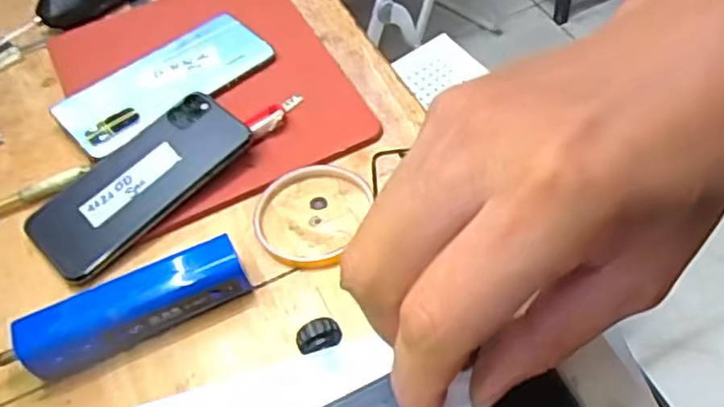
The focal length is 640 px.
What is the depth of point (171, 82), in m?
0.497
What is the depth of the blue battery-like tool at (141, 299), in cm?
39.0
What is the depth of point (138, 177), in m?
0.443
